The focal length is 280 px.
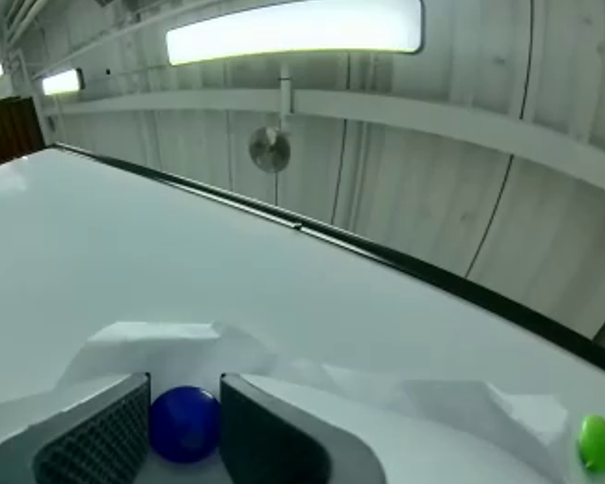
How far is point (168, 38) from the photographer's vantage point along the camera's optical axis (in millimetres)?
1151

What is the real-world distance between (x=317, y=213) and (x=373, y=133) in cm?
54.5

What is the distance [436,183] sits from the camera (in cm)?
132.9

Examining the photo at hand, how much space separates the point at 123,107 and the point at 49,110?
2169 millimetres

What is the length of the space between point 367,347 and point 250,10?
1282mm

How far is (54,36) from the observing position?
2.04 meters

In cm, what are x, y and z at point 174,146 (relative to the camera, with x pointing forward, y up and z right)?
(198.9, 77.5, -97.3)

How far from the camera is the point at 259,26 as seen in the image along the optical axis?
976 mm

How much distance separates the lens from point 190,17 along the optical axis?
51.61 inches

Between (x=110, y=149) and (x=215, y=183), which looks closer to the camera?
(x=215, y=183)

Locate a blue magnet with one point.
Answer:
(187, 425)

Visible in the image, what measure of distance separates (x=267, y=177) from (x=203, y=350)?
1678mm

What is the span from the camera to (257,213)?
26.0cm

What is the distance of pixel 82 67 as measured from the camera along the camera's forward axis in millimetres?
2018

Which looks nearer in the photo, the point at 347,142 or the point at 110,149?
the point at 347,142

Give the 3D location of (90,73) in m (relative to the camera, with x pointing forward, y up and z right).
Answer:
(2.007, 1.777, -2.003)

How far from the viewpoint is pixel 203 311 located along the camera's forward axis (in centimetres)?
15.5

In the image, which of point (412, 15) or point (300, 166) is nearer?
point (412, 15)
